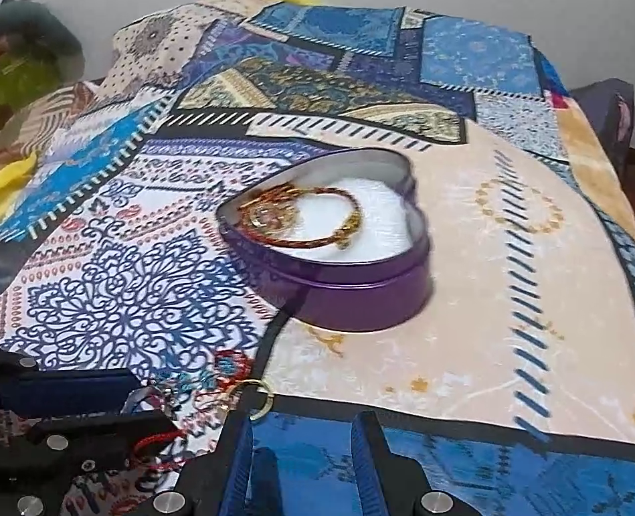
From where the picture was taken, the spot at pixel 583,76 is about 1194 mm away.
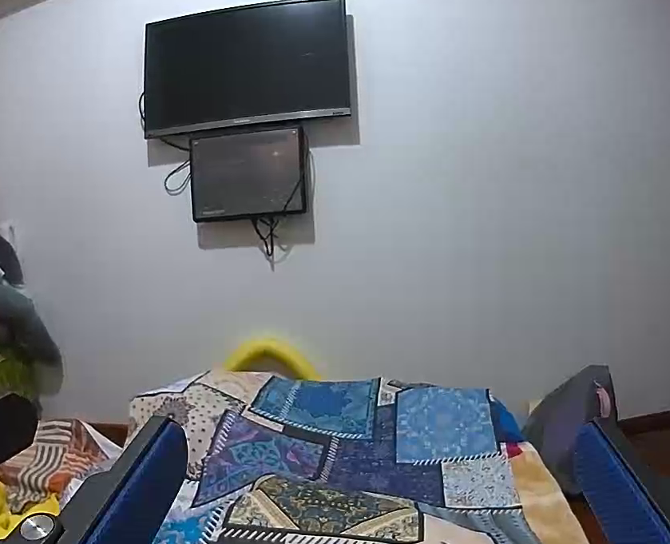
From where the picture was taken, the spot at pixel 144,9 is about 1612 mm away.
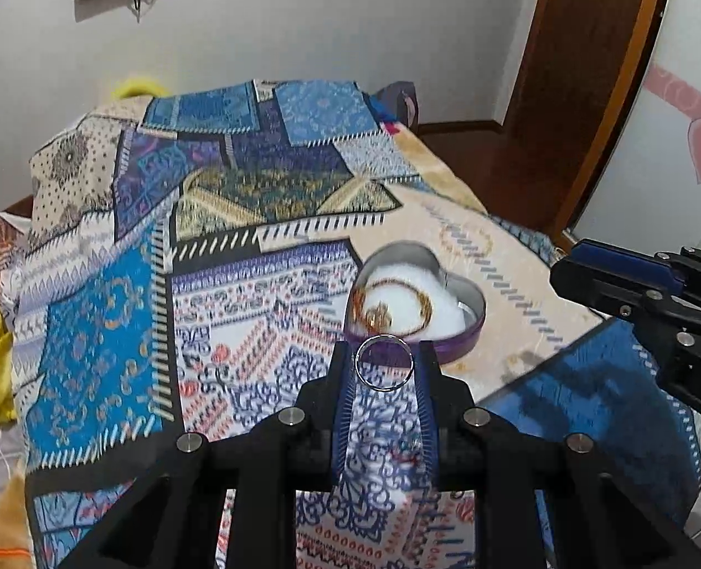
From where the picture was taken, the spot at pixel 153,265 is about 269 mm away.
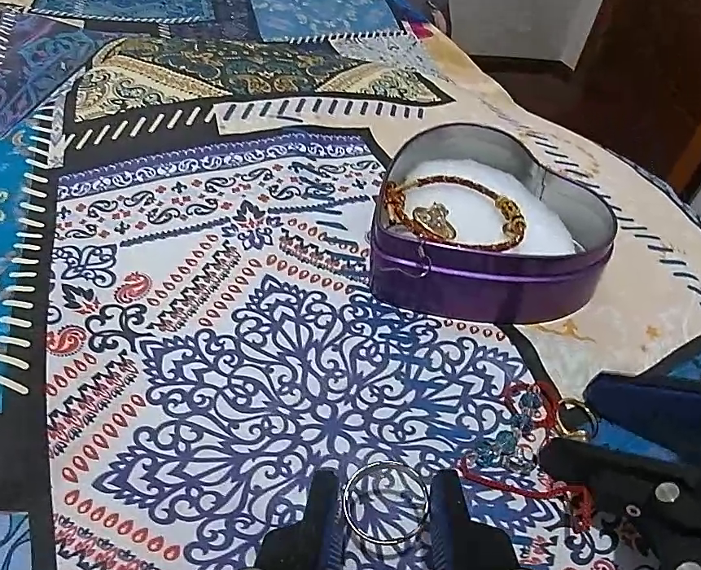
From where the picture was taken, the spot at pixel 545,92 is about 1868 mm away.
